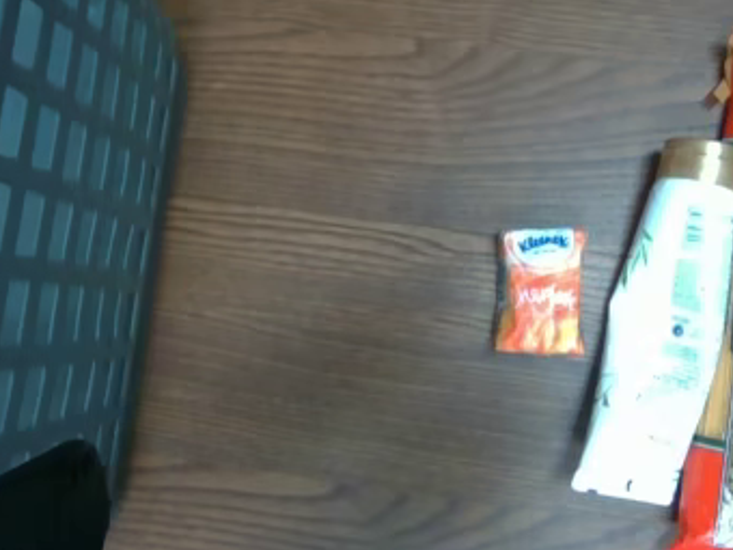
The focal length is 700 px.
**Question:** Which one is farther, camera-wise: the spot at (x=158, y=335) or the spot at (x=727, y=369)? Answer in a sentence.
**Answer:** For the spot at (x=158, y=335) versus the spot at (x=727, y=369), the deeper object is the spot at (x=158, y=335).

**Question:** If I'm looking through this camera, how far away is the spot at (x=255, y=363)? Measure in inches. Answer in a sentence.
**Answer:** The spot at (x=255, y=363) lies at roughly 18.0 in from the camera.

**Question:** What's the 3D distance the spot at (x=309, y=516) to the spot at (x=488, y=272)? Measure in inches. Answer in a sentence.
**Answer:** Taking depth into account, the spot at (x=309, y=516) and the spot at (x=488, y=272) are 7.3 in apart.

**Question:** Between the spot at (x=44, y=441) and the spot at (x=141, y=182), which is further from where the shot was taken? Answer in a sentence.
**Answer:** From the camera's viewpoint, the farther of the spot at (x=141, y=182) and the spot at (x=44, y=441) is the spot at (x=141, y=182).

